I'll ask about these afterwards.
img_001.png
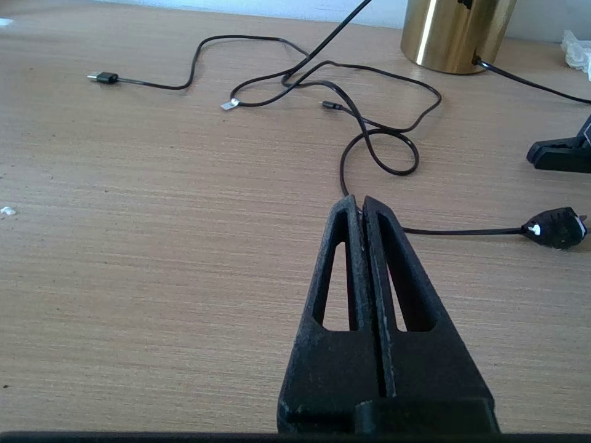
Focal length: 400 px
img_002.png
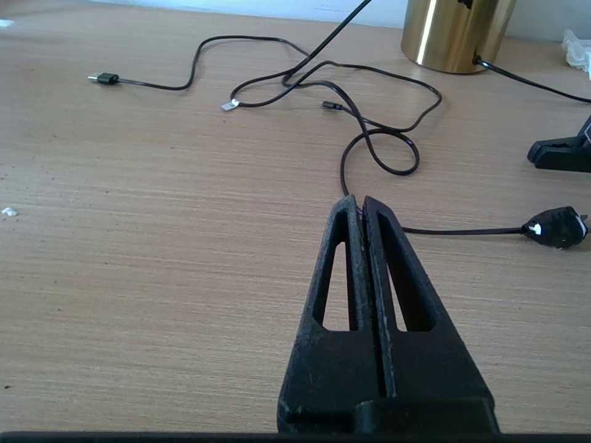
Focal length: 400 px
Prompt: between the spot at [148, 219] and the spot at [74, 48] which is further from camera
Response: the spot at [74, 48]

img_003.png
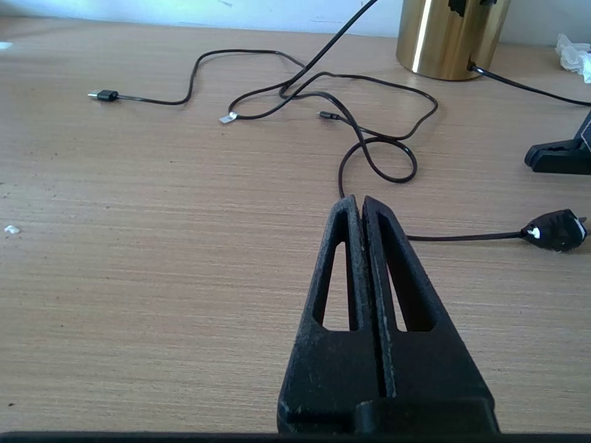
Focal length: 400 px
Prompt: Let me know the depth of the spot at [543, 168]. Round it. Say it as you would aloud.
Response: thirty-eight centimetres

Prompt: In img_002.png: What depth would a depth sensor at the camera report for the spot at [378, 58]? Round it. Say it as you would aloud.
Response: fifty centimetres

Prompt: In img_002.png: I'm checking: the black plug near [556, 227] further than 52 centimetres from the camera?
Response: no

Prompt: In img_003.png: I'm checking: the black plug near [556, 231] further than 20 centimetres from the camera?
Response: yes

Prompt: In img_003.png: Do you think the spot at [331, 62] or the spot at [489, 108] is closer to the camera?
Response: the spot at [489, 108]

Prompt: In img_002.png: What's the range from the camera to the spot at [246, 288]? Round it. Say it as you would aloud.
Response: twenty-nine centimetres

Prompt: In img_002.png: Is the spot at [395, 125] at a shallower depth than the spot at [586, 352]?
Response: no

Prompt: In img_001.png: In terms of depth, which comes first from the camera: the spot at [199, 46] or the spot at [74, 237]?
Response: the spot at [74, 237]

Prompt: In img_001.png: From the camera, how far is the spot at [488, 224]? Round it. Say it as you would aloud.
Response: thirty-three centimetres

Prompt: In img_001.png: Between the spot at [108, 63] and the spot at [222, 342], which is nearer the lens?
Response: the spot at [222, 342]

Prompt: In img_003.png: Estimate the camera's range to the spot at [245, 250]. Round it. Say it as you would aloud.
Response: thirty-two centimetres

